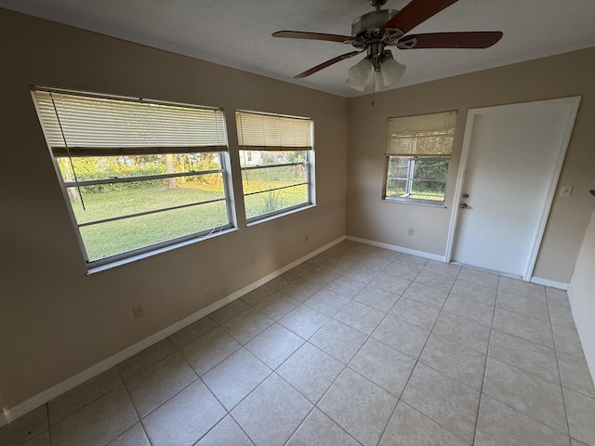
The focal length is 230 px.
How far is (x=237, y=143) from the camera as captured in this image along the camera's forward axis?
2346 mm

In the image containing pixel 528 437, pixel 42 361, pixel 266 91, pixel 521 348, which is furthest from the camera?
pixel 266 91

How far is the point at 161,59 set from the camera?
1.77m

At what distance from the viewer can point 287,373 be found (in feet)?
5.61

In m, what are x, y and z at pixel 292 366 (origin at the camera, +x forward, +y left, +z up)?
(1.76, 0.04, -1.10)

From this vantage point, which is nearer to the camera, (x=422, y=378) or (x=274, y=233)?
(x=422, y=378)

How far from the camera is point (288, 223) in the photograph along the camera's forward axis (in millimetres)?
3094

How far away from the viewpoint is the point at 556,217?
2441 mm

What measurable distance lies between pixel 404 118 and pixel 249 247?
2.73 meters

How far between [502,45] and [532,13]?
58cm

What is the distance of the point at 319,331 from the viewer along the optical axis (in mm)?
2104

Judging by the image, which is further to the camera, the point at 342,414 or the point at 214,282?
the point at 214,282

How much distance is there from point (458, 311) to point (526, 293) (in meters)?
0.95

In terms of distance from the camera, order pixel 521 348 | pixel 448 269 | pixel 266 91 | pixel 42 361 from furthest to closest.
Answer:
1. pixel 448 269
2. pixel 266 91
3. pixel 521 348
4. pixel 42 361

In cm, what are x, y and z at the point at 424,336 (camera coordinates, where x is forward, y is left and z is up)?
(200, -110, -99)

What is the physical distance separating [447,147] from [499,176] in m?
0.66

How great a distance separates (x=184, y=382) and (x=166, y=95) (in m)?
2.19

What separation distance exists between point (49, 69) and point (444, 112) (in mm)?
3672

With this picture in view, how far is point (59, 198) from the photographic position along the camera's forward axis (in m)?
1.48

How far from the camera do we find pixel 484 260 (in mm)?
3004

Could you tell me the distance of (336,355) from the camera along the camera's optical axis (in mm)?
1849

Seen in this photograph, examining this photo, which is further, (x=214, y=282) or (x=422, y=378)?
(x=214, y=282)

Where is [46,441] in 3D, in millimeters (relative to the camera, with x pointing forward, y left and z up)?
(1341, 1460, -1276)
